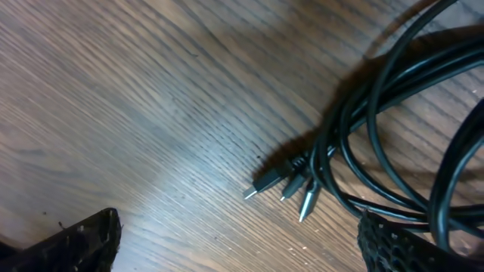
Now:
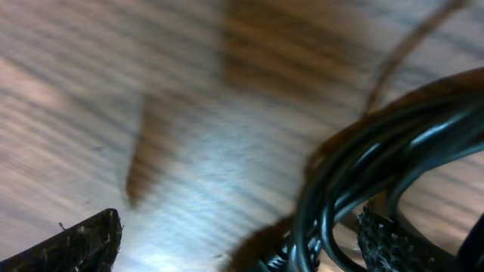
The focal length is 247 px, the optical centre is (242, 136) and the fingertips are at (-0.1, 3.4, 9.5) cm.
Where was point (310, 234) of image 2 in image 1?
[330, 139]
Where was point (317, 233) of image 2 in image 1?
[336, 139]
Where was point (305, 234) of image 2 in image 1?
[327, 139]
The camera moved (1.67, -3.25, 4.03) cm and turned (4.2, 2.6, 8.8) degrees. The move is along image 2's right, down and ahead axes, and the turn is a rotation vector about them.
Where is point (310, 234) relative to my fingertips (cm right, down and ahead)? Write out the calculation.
Same point in image 1: (330, 139)
Lens distortion: small
With the camera's turn undone = (330, 139) rotated by (-4.2, -2.6, -8.8) degrees = (319, 144)
Parallax in y = 144 − 234 = -90 px
Pixels from centre = 144 − 136 = 8 px
Depth = (focal length × move down − pixels from centre × move ahead) / parallax = (247 × (-3.25) − 8 × 4.03) / (-90) = (-802.75 − 32.24) / (-90) = -834.99 / (-90) = 9.3 cm
Right of the camera = (x − centre x) × depth / focal length = (310 − 242) × 9.3 / 247 = 2.6 cm
Down from the camera = (y − centre y) × depth / focal length = (234 − 136) × 9.3 / 247 = 3.7 cm
From the fingertips = (right, down, depth) − fingertips = (2.6, 3.7, 9.3) − (-0.1, 3.4, 9.5) = (2.7, 0.3, -0.2) cm
Between the fingers? maybe
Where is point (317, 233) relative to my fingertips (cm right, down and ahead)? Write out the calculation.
Same point in image 1: (336, 139)
Lens distortion: small
With the camera's turn undone = (336, 139) rotated by (-4.2, -2.6, -8.8) degrees = (324, 144)
Parallax in y = 144 − 233 = -89 px
Pixels from centre = 144 − 136 = 8 px
Depth = (focal length × move down − pixels from centre × move ahead) / parallax = (247 × (-3.25) − 8 × 4.03) / (-89) = (-802.75 − 32.24) / (-89) = -834.99 / (-89) = 9.4 cm
Right of the camera = (x − centre x) × depth / focal length = (317 − 242) × 9.4 / 247 = 2.9 cm
Down from the camera = (y − centre y) × depth / focal length = (233 − 136) × 9.4 / 247 = 3.7 cm
From the fingertips = (right, down, depth) − fingertips = (2.9, 3.7, 9.4) − (-0.1, 3.4, 9.5) = (3.0, 0.3, -0.1) cm
Between the fingers? maybe
